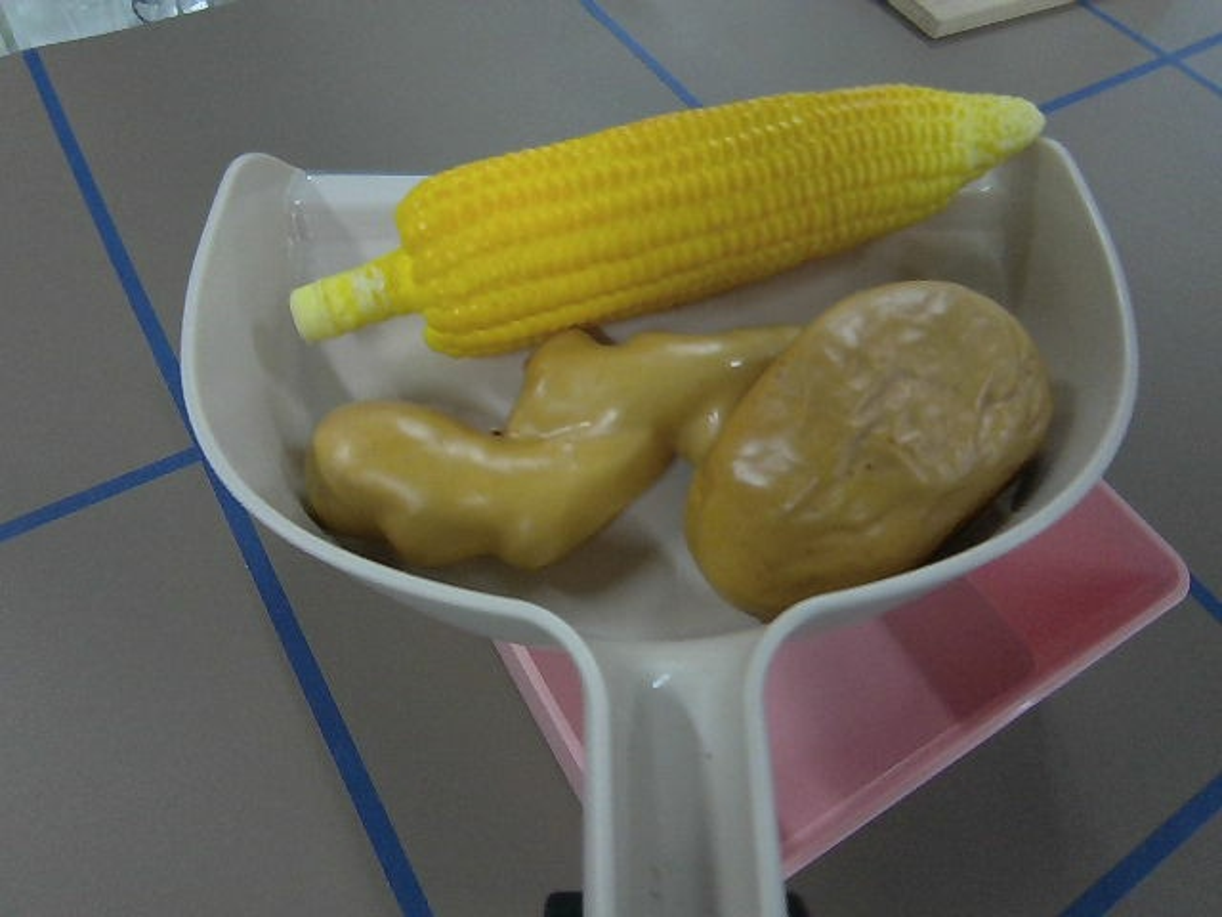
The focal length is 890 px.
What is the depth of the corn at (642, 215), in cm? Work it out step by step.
True span ≈ 17.8 cm
Edges: (293, 309), (1037, 110)
Span in pixels = sqrt((1037 - 293)^2 + (309 - 110)^2) = 770 px
Distance from the camera = focal length * true span / span in pixels = 890 * 17.8 / 770 = 20.6 cm
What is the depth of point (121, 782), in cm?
36.6
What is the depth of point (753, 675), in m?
0.135
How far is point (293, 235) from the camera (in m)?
0.219
